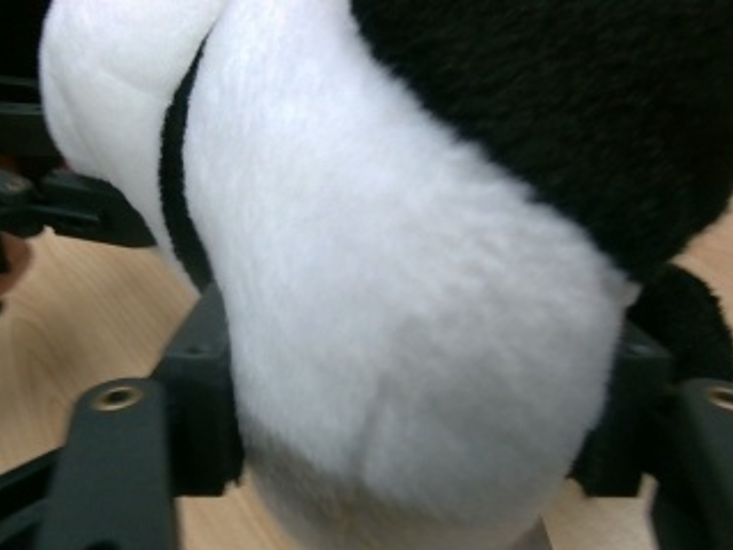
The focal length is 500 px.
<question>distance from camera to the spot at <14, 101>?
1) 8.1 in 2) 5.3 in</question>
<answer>1</answer>
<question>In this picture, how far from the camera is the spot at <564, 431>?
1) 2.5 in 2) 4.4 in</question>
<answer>1</answer>
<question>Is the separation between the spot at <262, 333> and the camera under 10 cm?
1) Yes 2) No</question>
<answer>1</answer>
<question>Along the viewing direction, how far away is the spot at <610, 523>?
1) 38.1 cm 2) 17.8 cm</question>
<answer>2</answer>
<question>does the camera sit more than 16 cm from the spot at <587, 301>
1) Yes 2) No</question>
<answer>2</answer>
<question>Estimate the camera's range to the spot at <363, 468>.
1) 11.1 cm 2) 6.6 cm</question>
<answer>2</answer>
